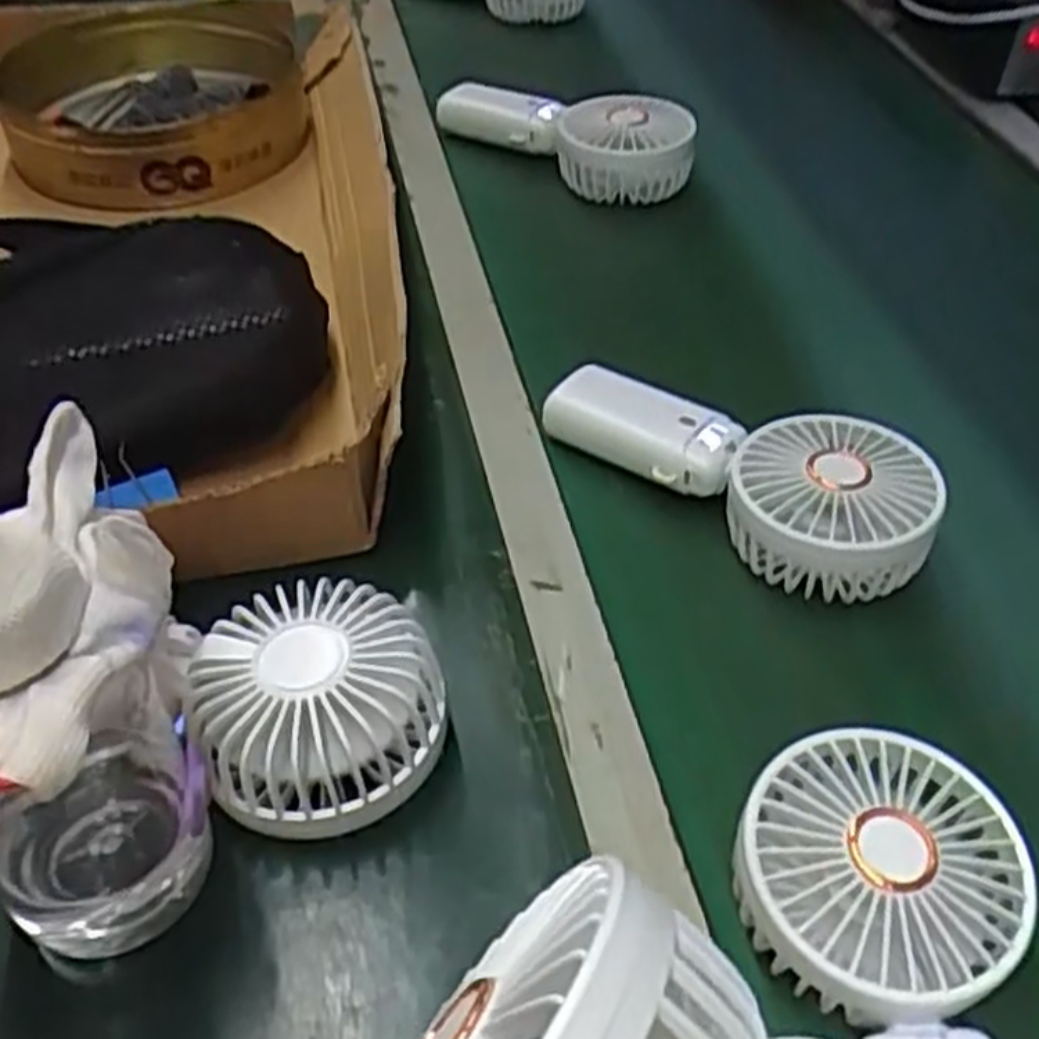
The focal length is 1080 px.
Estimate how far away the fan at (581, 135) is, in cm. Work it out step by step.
Edge pixels: (435, 115), (696, 137)
Actual size: about 18.1 cm
Size in the image = sqrt((696 - 435)^2 + (137 - 115)^2) = 262 px
Depth = focal length * actual size / size in the image = 1080 * 18.1 / 262 = 74.6 cm
